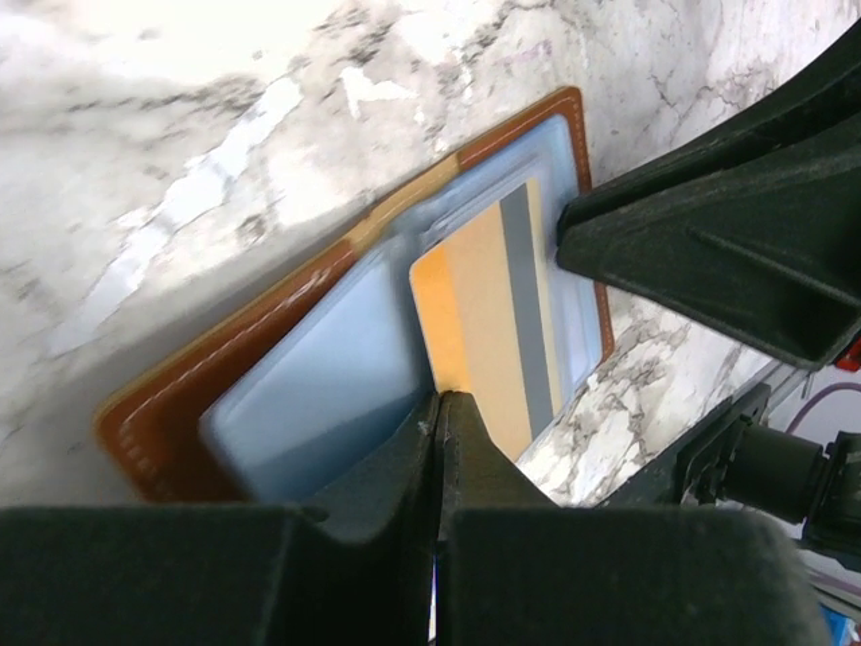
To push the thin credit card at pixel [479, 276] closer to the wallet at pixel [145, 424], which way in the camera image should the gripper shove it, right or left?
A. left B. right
A

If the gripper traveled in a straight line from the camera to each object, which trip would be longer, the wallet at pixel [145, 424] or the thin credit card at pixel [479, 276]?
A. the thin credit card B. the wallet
A

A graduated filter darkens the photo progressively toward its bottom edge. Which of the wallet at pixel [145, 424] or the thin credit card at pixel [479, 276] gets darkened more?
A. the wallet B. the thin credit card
A

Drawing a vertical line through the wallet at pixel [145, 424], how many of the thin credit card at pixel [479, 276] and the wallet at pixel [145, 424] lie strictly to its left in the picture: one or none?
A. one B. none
B

